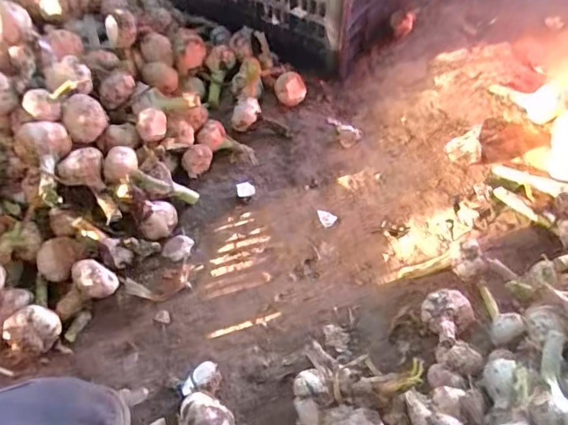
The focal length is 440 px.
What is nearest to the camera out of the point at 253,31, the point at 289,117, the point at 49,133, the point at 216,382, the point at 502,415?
the point at 502,415

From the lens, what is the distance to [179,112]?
2.075 feet

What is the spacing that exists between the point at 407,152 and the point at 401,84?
0.16m

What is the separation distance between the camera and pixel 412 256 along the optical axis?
583 mm

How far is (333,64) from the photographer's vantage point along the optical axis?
790 mm

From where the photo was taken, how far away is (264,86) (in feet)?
2.56

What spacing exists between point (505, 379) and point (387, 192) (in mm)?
309

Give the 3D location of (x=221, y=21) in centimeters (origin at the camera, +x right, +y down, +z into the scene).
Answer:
(-12.3, -37.4, 86.3)

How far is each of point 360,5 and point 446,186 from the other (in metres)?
0.34

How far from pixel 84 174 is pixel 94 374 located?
0.23 m

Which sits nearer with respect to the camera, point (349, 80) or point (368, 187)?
point (368, 187)

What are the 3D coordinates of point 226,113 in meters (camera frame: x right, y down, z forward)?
(-0.097, -0.167, 0.740)

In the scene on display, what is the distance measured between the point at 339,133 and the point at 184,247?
31.7 cm

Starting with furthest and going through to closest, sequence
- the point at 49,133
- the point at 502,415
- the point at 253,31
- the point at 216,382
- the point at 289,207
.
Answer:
the point at 253,31, the point at 289,207, the point at 49,133, the point at 216,382, the point at 502,415

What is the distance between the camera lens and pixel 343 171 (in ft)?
2.23

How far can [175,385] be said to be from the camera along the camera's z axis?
477 millimetres

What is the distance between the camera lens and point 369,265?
1.891 ft

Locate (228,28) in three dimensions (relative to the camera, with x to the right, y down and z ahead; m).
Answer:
(-0.107, -0.353, 0.846)

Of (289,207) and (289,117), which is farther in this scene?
(289,117)

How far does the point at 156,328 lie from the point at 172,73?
0.42 metres

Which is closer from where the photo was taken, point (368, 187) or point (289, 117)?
point (368, 187)

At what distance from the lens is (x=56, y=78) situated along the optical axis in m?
0.57

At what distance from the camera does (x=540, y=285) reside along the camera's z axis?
1.474ft
